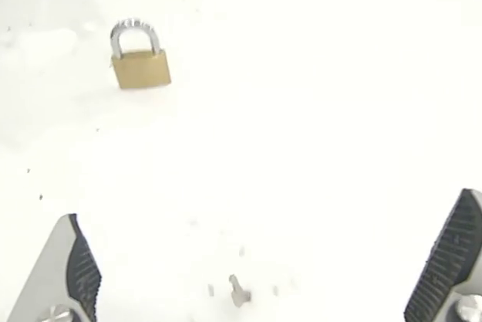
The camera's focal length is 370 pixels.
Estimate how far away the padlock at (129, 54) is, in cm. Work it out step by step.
Real size ~ 4.2 cm
Opposite edges: (112, 58), (161, 49)
Size in pixels = sqrt((161 - 112)**2 + (58 - 49)**2) = 50 px
Distance from the camera = focal length * real size / size in pixels = 370 * 4.2 / 50 = 31.1 cm
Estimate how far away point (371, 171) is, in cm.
29.0
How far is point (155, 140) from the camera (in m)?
0.301
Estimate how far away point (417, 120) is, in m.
0.318
